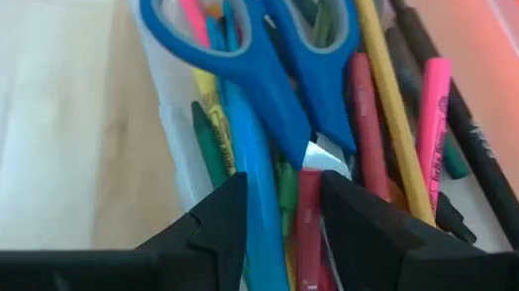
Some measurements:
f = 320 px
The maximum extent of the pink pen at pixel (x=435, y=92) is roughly 47 millimeters.
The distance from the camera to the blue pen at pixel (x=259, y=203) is 99 millimeters.
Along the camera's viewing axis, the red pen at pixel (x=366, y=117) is 110 millimeters out.
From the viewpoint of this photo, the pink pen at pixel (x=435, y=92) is 113 millimeters away.
